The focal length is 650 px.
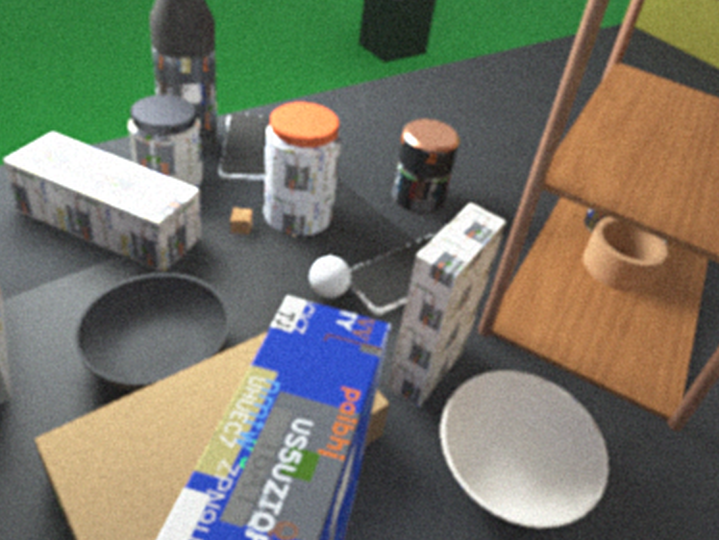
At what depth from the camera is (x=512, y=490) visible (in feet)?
1.965

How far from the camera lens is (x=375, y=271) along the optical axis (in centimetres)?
77.6

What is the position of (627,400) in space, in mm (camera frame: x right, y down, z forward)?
(286, 139, 685)

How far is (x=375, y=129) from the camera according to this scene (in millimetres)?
1019

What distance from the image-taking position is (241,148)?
925 mm

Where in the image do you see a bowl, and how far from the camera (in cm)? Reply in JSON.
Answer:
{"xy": [523, 448], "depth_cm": 63.0}

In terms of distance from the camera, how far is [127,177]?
749 mm

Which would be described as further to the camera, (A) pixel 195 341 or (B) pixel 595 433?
(A) pixel 195 341

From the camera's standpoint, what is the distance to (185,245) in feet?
2.533

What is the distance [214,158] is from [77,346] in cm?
37.0

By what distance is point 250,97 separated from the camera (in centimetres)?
256.1

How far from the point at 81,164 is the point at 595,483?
0.629 metres

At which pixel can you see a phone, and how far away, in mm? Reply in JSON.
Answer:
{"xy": [245, 148], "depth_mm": 926}

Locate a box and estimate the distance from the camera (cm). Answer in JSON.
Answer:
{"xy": [104, 200], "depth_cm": 71.8}

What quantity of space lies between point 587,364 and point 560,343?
3.7 centimetres

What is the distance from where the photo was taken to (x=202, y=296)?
700 millimetres

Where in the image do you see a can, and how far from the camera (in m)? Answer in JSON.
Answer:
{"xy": [425, 166], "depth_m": 0.817}

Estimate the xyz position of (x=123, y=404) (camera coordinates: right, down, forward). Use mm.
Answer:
(-191, 108, 573)

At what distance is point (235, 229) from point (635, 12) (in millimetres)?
565
